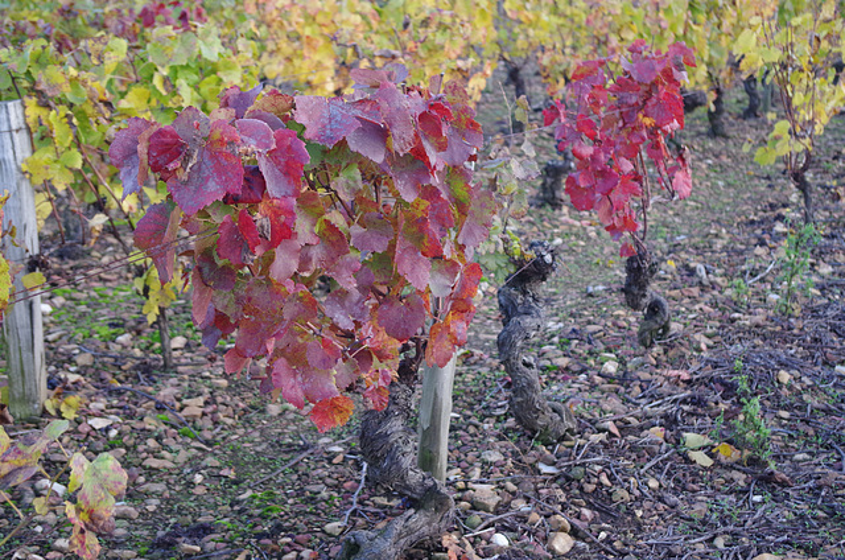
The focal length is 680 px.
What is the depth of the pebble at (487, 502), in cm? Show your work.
Edge pixels: (471, 500), (500, 500)
Physical size ≈ 9.4 cm
Size in pixels = 500 − 471 = 29 px
Distance from the camera = focal length × physical size ÷ size in pixels = 680 × 9.4 ÷ 29 = 220.4 cm
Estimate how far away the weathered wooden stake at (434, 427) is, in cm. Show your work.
Edge pixels: (453, 356), (442, 482)
Physical size ≈ 39.8 cm
Size in pixels = √((453 − 442)² + (482 − 356)²) = 126 px
Distance from the camera = focal length × physical size ÷ size in pixels = 680 × 39.8 ÷ 126 = 214.8 cm
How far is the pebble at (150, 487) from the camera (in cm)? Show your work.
Edge pixels: (137, 488), (167, 489)
Physical size ≈ 10.4 cm
Size in pixels = √((167 − 137)² + (489 − 488)²) = 30 px
Distance from the camera = focal length × physical size ÷ size in pixels = 680 × 10.4 ÷ 30 = 235.7 cm
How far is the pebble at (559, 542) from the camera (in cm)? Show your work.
Edge pixels: (547, 543), (574, 543)
Physical size ≈ 8.1 cm
Size in pixels = 574 − 547 = 27 px
Distance from the camera = focal length × physical size ÷ size in pixels = 680 × 8.1 ÷ 27 = 204.0 cm
